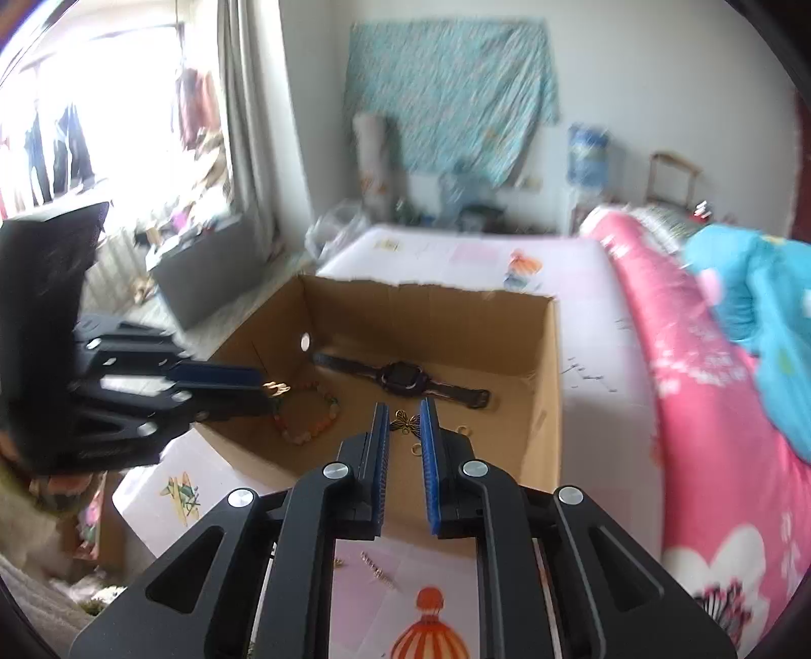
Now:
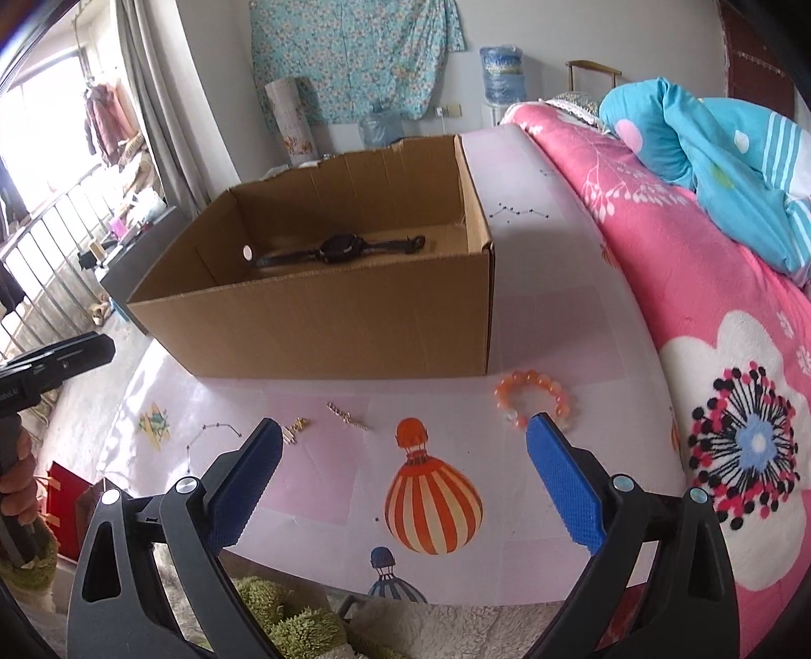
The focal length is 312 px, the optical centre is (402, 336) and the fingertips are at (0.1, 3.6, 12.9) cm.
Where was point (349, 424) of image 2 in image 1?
[378, 578]
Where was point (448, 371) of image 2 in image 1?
[476, 558]
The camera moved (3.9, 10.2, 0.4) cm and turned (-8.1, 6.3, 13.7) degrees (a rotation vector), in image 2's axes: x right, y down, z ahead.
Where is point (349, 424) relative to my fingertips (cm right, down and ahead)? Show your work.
In image 1: (378, 578)
Lens distortion: too large to triangulate
Estimated depth: about 21.4 cm
Right of the camera: about -3.8 cm
Down from the camera: about 6.3 cm
From the fingertips = (right, down, depth) - fingertips = (-3.8, 6.3, 21.4) - (0.1, 3.6, 12.9) = (-3.9, 2.7, 8.5) cm
Between the fingers? no
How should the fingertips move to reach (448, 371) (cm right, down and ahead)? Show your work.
In image 1: (476, 558)
Lens distortion: too large to triangulate
Estimated depth: about 21.5 cm
Right of the camera = (x - centre x) * depth / focal length = (448 - 402) * 21.5 / 312 = 3.2 cm
Down from the camera = (y - centre y) * depth / focal length = (371 - 336) * 21.5 / 312 = 2.4 cm
From the fingertips = (right, down, depth) - fingertips = (3.2, 2.4, 21.5) - (0.1, 3.6, 12.9) = (3.1, -1.2, 8.6) cm
Between the fingers? no
